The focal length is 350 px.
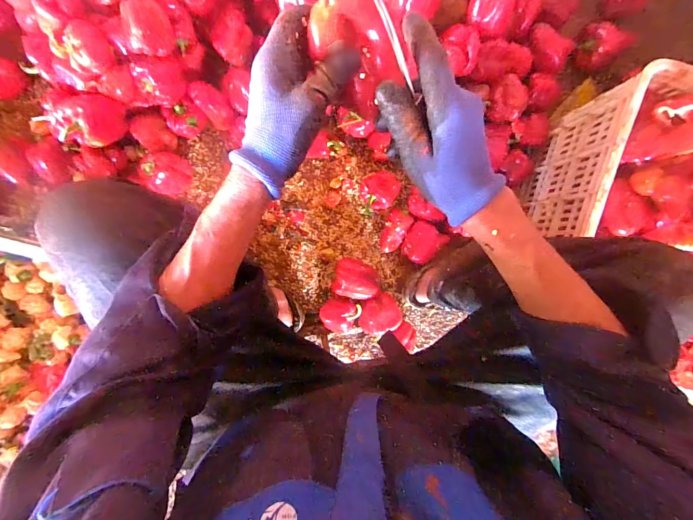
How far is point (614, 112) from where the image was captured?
0.599 meters

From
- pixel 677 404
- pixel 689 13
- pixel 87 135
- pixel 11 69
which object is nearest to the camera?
pixel 677 404

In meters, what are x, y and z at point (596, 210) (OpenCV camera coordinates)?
(0.399, -0.079, 0.561)

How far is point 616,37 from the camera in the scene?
30.02 inches

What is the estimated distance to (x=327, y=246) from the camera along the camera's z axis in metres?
0.823

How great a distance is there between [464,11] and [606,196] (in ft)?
1.456

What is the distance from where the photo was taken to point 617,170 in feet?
1.823

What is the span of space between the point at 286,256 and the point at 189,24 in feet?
1.588

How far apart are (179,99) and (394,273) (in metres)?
0.591

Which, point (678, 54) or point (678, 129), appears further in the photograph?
point (678, 54)

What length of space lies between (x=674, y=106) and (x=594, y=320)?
1.497ft

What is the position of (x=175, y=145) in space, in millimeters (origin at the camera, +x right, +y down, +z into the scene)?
(-365, -244, 748)

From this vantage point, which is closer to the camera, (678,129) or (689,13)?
(678,129)

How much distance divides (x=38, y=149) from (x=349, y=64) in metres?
0.711

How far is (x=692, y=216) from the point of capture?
57.4cm

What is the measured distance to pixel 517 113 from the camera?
765 millimetres

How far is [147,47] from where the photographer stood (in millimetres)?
607

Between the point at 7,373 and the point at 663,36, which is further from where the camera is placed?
the point at 663,36

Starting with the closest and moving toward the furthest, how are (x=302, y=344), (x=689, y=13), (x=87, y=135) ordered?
(x=302, y=344) → (x=87, y=135) → (x=689, y=13)

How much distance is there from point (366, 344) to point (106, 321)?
2.025ft

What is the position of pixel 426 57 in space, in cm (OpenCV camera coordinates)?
(6.3, -15.9, 27.6)

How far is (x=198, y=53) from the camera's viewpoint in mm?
692

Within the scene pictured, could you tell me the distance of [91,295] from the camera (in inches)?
13.51
